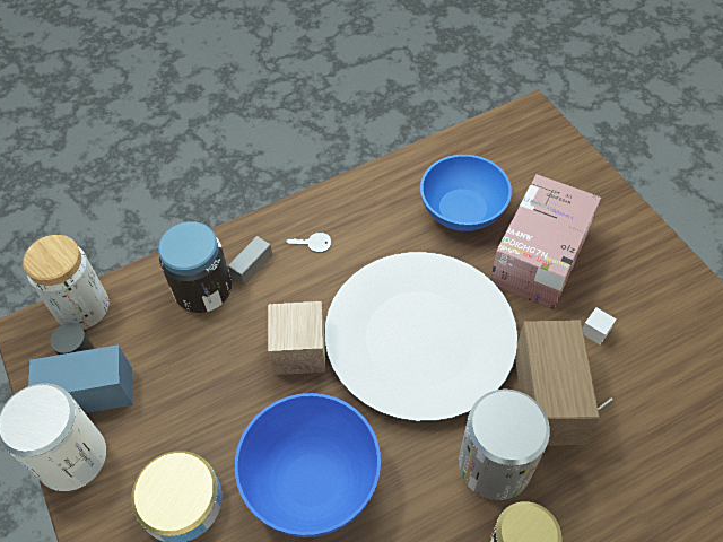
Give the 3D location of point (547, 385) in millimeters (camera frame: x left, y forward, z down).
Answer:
(-183, 777, 113)

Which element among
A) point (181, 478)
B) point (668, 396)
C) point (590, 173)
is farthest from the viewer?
point (590, 173)

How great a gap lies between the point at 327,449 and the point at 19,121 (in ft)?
6.340

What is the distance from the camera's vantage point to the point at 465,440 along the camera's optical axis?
0.738m

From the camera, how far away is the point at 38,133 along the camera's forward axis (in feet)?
7.579

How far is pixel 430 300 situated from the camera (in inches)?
35.95

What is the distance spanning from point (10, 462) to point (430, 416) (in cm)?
130.4

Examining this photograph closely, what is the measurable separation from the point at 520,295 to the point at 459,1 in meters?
1.917

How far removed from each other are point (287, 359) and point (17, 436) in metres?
0.275

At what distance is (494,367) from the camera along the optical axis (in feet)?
2.799

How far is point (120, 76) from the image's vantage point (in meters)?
2.438

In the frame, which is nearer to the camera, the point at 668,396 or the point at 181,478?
the point at 181,478

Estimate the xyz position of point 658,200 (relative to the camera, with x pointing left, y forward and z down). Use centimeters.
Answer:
(-79.5, 212.1, -18.9)

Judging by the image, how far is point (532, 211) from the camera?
0.899 metres

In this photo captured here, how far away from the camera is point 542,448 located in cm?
70.6

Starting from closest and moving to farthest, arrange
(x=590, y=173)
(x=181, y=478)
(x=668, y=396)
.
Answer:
(x=181, y=478) < (x=668, y=396) < (x=590, y=173)

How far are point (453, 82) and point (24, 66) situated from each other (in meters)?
1.364

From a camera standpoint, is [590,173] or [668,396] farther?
[590,173]

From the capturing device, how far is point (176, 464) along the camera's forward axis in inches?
30.63

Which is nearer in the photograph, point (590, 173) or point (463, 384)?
point (463, 384)

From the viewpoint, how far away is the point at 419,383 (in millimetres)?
856

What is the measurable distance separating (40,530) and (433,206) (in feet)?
4.005

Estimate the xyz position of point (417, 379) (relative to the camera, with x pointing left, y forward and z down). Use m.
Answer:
(-0.061, 0.858, 0.119)
